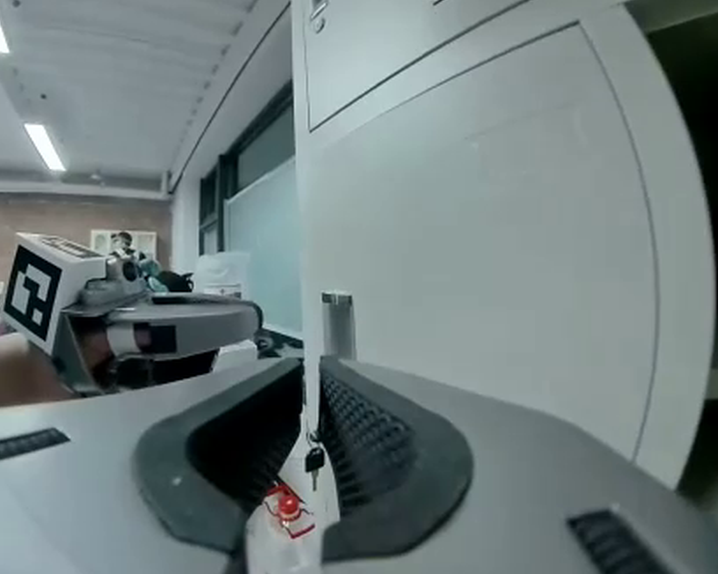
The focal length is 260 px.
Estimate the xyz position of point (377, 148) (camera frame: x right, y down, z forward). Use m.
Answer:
(0.017, -0.104, 0.187)

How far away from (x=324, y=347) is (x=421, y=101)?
0.733 feet

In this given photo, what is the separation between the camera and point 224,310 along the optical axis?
0.577ft

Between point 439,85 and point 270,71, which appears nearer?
point 439,85

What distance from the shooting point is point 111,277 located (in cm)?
16.1

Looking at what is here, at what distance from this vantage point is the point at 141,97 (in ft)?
4.832

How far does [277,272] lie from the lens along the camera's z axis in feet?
6.309

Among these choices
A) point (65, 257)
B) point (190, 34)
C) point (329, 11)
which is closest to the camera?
point (65, 257)

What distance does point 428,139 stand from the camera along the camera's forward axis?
15.6cm

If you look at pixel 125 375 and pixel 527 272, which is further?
pixel 125 375

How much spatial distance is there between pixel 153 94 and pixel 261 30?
1.226m

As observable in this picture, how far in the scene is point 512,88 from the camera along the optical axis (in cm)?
11.3

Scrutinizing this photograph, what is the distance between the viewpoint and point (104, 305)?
0.141 metres

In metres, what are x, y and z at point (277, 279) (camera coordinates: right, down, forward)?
(-0.608, -0.047, 1.940)

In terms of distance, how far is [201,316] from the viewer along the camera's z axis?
0.159 metres

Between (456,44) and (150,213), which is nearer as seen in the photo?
(456,44)

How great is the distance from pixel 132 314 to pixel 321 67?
11.54 inches

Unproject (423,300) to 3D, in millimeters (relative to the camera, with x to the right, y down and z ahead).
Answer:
(41, 9, 175)

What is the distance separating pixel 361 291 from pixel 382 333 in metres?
0.037

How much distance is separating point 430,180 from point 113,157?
410.4 cm

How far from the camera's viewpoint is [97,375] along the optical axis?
0.132 meters

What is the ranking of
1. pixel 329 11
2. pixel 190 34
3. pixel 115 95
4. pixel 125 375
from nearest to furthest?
pixel 125 375, pixel 329 11, pixel 190 34, pixel 115 95

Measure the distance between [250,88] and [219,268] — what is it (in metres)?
1.371
